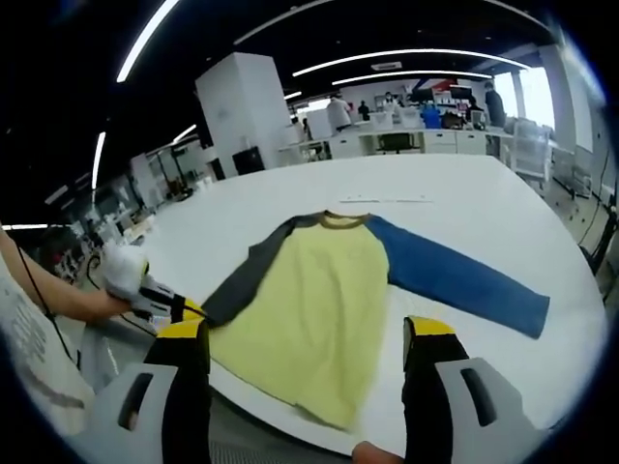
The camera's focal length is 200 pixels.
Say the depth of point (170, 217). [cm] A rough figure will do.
Roughly 112 centimeters from the viewpoint.
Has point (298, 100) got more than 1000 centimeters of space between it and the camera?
No
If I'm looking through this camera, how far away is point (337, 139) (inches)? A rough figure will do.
90 inches, roughly.
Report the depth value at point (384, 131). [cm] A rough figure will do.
Its depth is about 200 centimeters.
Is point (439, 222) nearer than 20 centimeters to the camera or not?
No
